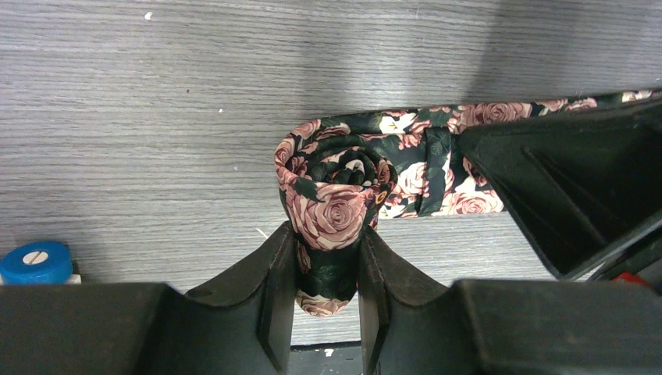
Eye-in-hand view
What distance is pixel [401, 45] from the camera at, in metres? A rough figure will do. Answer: Roughly 0.15 m.
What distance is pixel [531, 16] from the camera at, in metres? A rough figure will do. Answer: Roughly 0.15 m.
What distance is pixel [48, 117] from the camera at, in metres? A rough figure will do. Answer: Roughly 0.15 m.
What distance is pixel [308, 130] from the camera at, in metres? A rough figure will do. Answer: Roughly 0.15 m.
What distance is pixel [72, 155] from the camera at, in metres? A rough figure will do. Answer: Roughly 0.16 m.
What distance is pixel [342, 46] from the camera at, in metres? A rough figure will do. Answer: Roughly 0.15 m.
